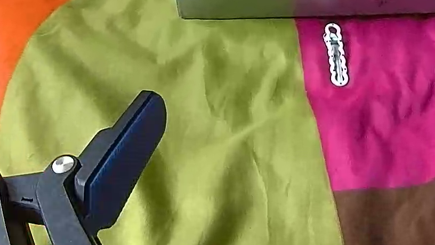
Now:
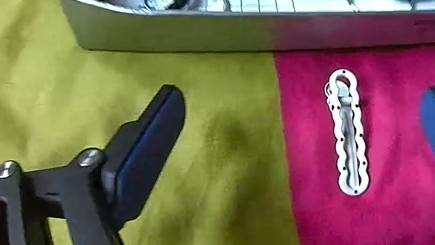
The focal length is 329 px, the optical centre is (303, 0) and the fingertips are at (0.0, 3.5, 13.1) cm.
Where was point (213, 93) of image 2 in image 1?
[262, 35]
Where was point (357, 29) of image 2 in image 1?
[340, 0]
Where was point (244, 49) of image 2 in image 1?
[277, 16]
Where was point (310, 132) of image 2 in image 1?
[315, 54]
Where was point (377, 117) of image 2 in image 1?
[354, 49]
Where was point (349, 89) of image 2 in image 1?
[336, 33]
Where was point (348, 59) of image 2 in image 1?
[337, 21]
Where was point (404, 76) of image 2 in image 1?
[373, 30]
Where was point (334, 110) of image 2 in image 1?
[327, 43]
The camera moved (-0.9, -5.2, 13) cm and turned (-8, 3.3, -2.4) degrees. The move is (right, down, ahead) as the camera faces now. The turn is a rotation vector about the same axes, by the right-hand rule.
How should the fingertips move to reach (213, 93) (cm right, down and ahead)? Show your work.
Same point in image 1: (262, 35)
Lens distortion: small
With the camera's turn undone = (262, 35) rotated by (8, -3.3, 2.4) degrees = (242, -13)
Disparity in y = -13 − 93 = -106 px
Pixels from centre = -13 − 0 = -13 px
Depth = (focal length × move down − pixels from centre × move ahead) / disparity = (329 × (-5.2) − (-13) × 13) / (-106) = (-1710.8 − (-169)) / (-106) = -1541.8 / (-106) = 14.5 cm
Right of the camera ≈ -4.2 cm
Down from the camera ≈ 4.3 cm
From the fingertips = (right, down, depth) − fingertips = (-4.2, 4.3, 14.5) − (0.0, 3.5, 13.1) = (-4.2, 0.8, 1.4) cm
If I closed now, would that point be between the fingertips? maybe
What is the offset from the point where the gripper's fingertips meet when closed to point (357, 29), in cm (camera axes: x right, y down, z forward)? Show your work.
Same point in image 1: (340, 0)
Lens distortion: small
With the camera's turn undone = (340, 0) rotated by (8, -3.3, 2.4) degrees = (322, -45)
Disparity in y = -45 − 29 = -74 px
Pixels from centre = -45 − 0 = -45 px
Depth = (focal length × move down − pixels from centre × move ahead) / disparity = (329 × (-5.2) − (-45) × 13) / (-74) = (-1710.8 − (-585)) / (-74) = -1125.8 / (-74) = 15.2 cm
Right of the camera = (x − centre x) × depth / focal length = (357 − 303) × 15.2 / 329 = 2.5 cm
Down from the camera = (y − centre y) × depth / focal length = (29 − 0) × 15.2 / 329 = 1.3 cm
From the fingertips = (right, down, depth) − fingertips = (2.5, 1.3, 15.2) − (0.0, 3.5, 13.1) = (2.5, -2.2, 2.1) cm
If I closed now, would that point be between the fingertips? no
